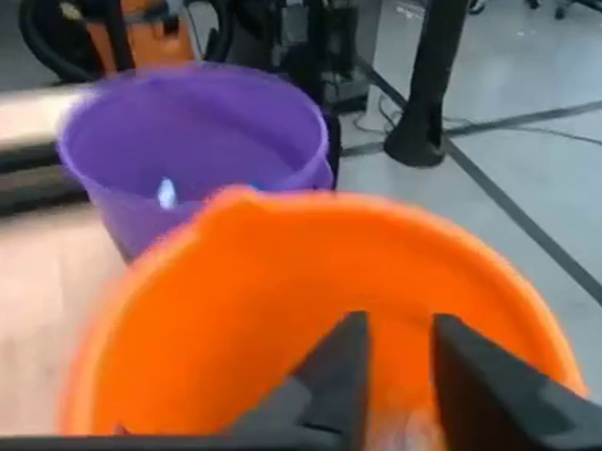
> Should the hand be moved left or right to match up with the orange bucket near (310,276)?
left
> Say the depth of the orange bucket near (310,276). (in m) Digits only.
0.233
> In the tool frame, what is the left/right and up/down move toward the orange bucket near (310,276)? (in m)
left by 0.034, down by 0.039
